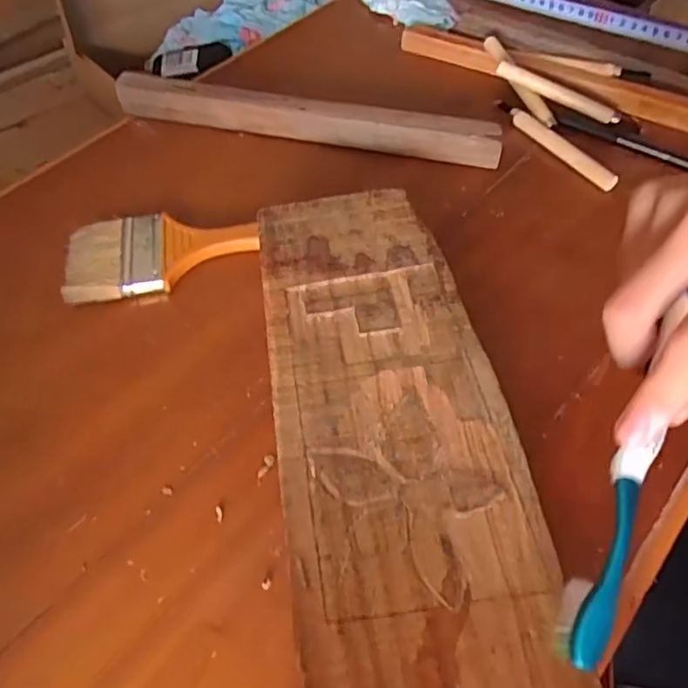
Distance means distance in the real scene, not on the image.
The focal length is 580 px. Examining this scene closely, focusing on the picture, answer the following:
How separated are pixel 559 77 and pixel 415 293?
0.927ft

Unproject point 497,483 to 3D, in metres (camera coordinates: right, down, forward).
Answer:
(0.070, 0.064, 0.265)

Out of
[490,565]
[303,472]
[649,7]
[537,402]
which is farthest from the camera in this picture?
[649,7]

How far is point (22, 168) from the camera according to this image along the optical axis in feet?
2.246

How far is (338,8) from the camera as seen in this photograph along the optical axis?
23.58 inches

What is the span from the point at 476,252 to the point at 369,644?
10.36 inches

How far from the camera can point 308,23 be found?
583 millimetres

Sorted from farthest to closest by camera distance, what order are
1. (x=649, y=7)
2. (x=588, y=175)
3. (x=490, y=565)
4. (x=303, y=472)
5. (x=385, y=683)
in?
1. (x=649, y=7)
2. (x=588, y=175)
3. (x=303, y=472)
4. (x=490, y=565)
5. (x=385, y=683)

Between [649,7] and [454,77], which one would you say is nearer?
[454,77]

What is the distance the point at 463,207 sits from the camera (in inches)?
16.61

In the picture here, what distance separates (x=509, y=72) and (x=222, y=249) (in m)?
0.273

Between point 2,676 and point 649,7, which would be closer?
point 2,676

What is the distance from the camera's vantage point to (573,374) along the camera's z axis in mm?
339

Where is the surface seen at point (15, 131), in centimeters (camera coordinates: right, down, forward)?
(-41.4, -26.7, 73.1)

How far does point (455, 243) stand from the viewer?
0.404 meters

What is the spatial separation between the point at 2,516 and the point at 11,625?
0.057m

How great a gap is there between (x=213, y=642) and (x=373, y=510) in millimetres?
96

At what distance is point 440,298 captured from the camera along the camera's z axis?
12.76 inches

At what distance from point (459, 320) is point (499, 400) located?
51 mm

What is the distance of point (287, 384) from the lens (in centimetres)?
29.7

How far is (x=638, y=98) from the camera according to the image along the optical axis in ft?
1.528

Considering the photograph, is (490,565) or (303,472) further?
(303,472)

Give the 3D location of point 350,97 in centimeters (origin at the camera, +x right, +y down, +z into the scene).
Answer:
(0.6, -23.1, 54.5)
